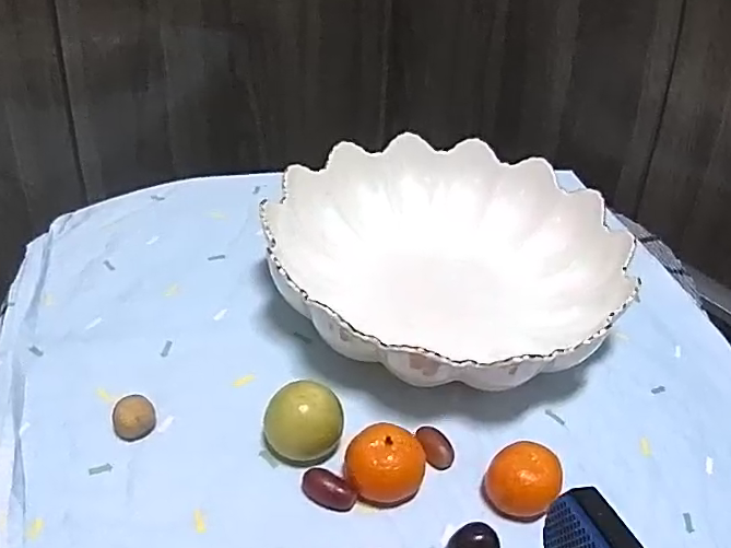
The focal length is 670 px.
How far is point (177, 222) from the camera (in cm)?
59.8
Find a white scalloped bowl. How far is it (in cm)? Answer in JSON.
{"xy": [437, 265], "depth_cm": 53.7}
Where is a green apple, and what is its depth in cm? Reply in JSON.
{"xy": [304, 418], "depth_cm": 37.8}
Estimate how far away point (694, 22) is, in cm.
49.5
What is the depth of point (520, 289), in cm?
50.8
